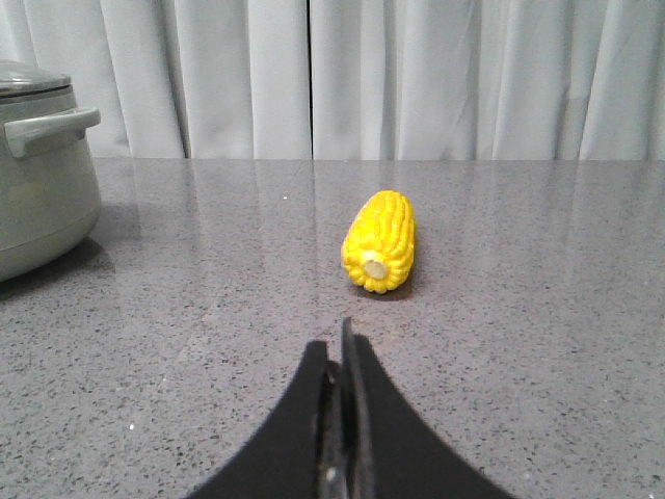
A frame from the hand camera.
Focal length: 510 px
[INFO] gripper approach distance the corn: 8.9 inches
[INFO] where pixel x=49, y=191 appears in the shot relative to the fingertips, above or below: above
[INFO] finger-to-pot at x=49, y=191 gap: 13.5 inches
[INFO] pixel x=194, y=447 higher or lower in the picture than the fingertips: lower
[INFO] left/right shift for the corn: right by 1.2 inches
